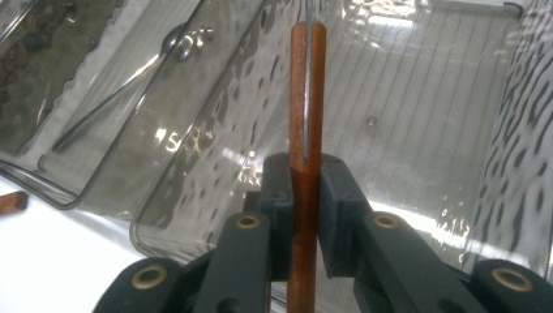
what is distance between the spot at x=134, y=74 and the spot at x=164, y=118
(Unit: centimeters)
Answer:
12.9 cm
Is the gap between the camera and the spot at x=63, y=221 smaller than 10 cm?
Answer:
No
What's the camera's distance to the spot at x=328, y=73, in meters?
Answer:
0.228 m
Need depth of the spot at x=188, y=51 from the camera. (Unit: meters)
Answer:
0.178 m
